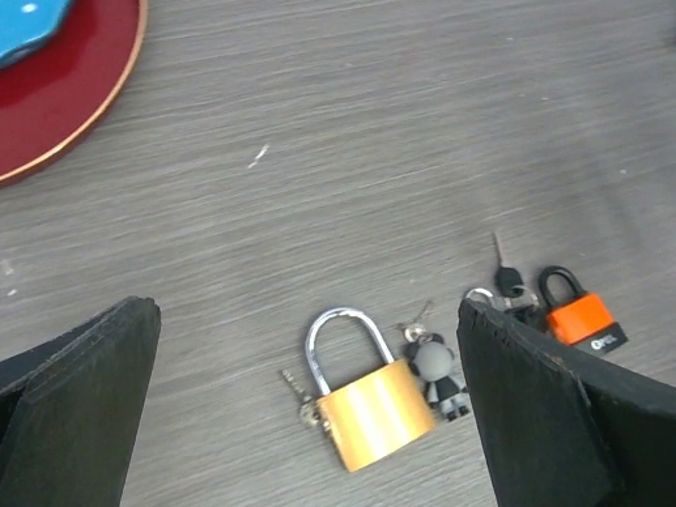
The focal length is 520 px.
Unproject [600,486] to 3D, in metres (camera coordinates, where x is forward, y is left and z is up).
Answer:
(0.079, -0.040, -0.036)

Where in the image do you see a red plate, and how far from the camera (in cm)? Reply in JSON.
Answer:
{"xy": [46, 130], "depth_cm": 35.0}

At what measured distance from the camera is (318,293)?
0.361 meters

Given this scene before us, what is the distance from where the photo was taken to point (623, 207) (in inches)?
17.00

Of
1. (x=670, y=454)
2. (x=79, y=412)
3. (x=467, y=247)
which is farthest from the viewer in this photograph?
(x=467, y=247)

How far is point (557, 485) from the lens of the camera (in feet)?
0.305

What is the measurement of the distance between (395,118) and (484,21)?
0.138 m

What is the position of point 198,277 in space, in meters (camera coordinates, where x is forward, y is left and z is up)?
(0.347, 0.096, -0.016)

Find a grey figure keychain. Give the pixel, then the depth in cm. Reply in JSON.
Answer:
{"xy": [439, 371], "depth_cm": 34.6}

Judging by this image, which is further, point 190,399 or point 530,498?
point 190,399

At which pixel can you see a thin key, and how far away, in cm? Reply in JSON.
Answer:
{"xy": [300, 393], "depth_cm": 33.9}

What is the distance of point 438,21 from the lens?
44.9 centimetres

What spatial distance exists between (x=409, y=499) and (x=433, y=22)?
0.381 metres

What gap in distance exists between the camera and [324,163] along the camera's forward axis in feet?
1.278

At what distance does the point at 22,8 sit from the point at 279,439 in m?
0.361

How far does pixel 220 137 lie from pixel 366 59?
14.1cm

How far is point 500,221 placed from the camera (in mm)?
405

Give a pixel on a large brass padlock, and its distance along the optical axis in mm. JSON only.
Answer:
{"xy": [378, 408], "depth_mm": 325}

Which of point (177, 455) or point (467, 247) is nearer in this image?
point (177, 455)

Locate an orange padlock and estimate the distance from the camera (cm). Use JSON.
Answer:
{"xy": [583, 318], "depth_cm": 37.2}

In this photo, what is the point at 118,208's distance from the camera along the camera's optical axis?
1.147 feet

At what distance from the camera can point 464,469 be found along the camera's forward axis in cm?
34.7
